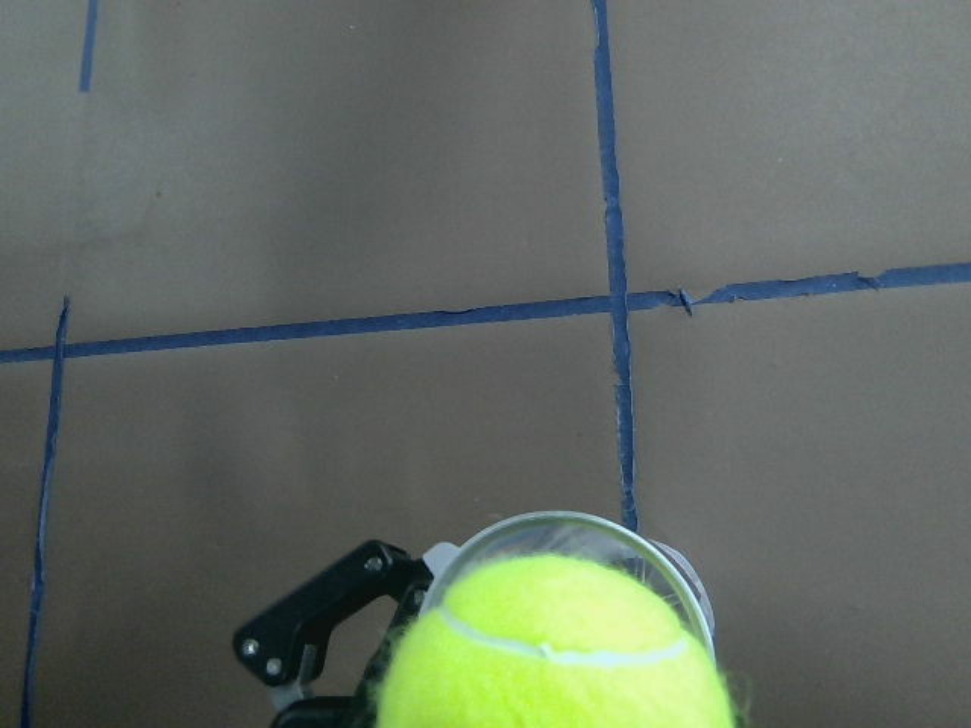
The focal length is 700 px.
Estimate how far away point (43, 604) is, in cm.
47.3
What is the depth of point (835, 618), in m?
0.35
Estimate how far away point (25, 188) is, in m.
0.54
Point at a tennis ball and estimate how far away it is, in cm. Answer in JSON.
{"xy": [543, 640], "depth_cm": 12.8}
